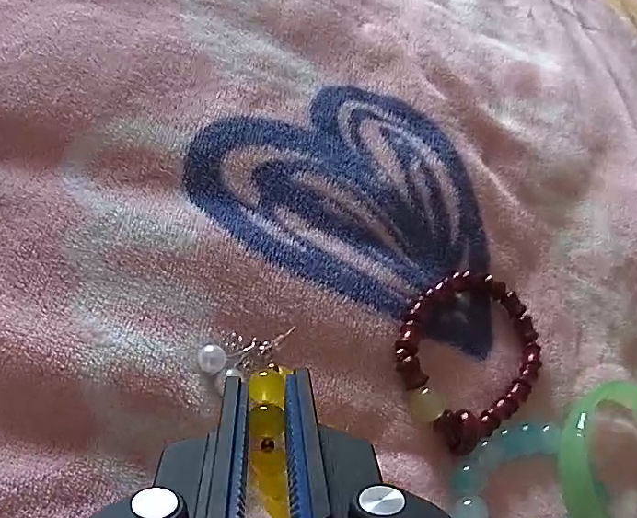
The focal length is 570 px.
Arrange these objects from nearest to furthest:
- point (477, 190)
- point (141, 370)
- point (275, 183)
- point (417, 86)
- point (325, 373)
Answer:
point (141, 370)
point (325, 373)
point (275, 183)
point (477, 190)
point (417, 86)

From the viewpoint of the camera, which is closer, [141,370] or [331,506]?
[331,506]

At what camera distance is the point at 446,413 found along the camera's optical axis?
0.569 ft

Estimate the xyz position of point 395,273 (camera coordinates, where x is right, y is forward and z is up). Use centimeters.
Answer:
(2.7, 19.6, -0.5)

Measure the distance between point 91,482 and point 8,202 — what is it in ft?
0.295

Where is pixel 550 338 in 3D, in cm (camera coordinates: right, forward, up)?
(9.3, 21.2, -3.1)

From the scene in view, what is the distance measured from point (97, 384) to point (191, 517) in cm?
7.8

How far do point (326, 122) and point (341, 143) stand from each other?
11 mm

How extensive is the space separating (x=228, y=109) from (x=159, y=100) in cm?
2.6

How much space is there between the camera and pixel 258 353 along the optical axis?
0.535ft

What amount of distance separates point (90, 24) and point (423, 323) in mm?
176

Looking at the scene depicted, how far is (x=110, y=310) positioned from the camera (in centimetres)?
15.2

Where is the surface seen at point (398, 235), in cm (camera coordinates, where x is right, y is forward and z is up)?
(2.9, 20.6, 0.8)

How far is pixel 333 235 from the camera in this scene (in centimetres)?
19.4

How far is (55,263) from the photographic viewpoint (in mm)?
153

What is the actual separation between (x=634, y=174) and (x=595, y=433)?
0.165 meters

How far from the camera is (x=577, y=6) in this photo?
0.445 metres

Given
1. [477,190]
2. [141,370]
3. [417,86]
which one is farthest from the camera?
[417,86]

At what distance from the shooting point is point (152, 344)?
0.152m

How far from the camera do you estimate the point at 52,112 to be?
0.178 meters

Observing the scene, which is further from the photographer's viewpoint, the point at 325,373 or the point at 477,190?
the point at 477,190

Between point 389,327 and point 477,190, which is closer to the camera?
point 389,327

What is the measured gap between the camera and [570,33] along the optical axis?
382 mm
